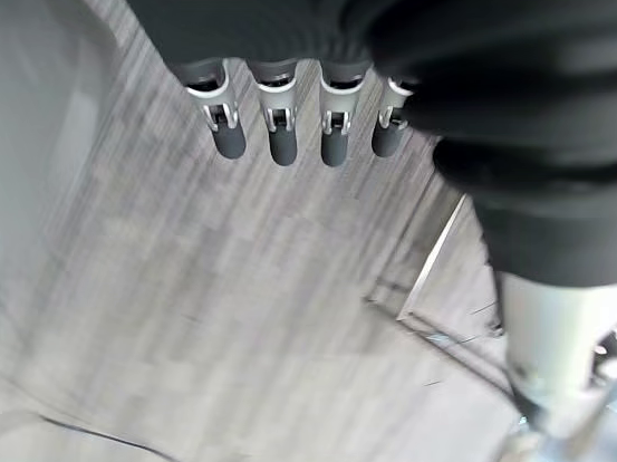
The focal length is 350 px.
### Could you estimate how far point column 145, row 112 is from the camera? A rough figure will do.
From the lens, point column 145, row 112 is about 60 cm away.

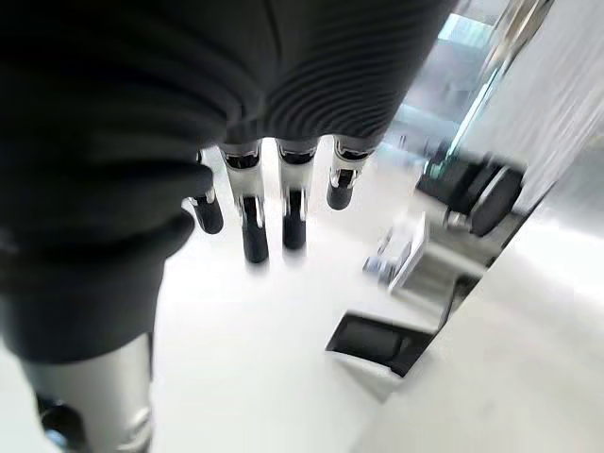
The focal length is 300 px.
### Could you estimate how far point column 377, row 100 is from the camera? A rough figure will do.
From the lens, point column 377, row 100 is about 8 cm away.

